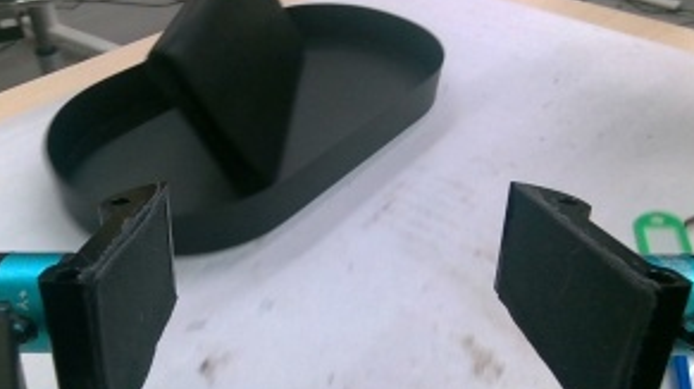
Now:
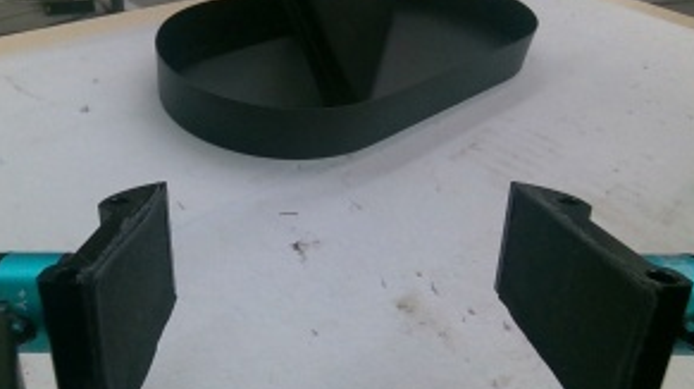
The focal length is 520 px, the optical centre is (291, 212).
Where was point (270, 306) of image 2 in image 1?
out of view
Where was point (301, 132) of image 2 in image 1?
[203, 231]
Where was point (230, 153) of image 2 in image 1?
hidden
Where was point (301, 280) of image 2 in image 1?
out of view
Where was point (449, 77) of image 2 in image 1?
[355, 138]
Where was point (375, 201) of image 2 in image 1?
[286, 295]
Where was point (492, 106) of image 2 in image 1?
[405, 153]
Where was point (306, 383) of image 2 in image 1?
out of view
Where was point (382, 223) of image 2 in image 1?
[294, 321]
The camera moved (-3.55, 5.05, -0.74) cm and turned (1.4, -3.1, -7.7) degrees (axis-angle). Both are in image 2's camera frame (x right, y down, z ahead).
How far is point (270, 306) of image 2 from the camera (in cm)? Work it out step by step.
In image 1: out of view, so can't triangulate
Depth by eye ≈ 19.8 cm
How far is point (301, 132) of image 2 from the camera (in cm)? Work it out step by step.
In image 1: (203, 231)
Lens distortion: small
Without the rotation = (203, 231) rotated by (-1.4, 3.1, 7.7) degrees = (229, 233)
Parallax in y = 233 − 132 = 101 px
Pixels from centre = 233 − 212 = 21 px
Depth = (focal length × move down − pixels from centre × move ahead) / parallax = (520 × 5.05 − 21 × (-0.74)) / 101 = (2626 − (-15.54)) / 101 = 2641.54 / 101 = 26.2 cm
